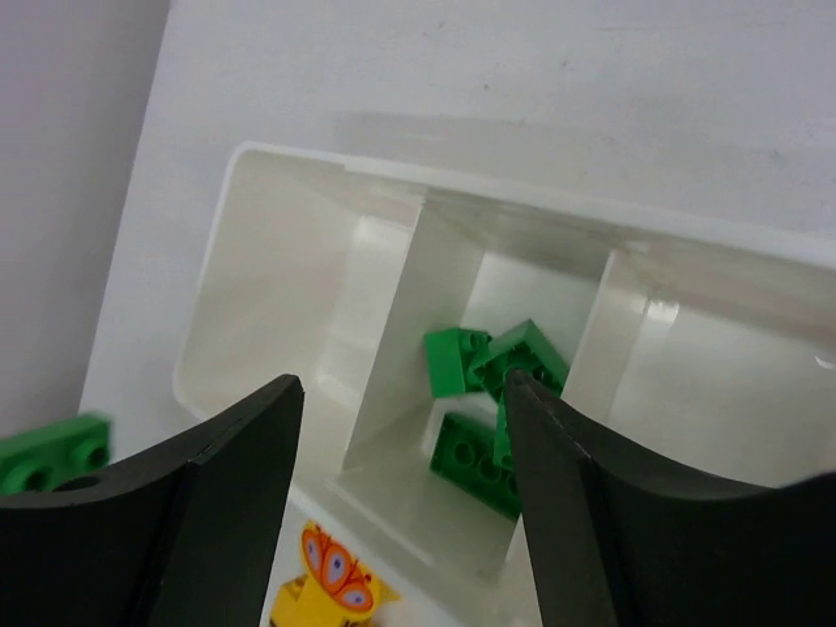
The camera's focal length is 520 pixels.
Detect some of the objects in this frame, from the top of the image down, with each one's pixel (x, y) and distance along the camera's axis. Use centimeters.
white divided bin: [333, 272]; 32.7 cm
green toy brick: [524, 346]; 21.6 cm
green toy brick: [450, 352]; 23.3 cm
green toy brick: [463, 453]; 25.4 cm
yellow toy brick: [336, 589]; 27.4 cm

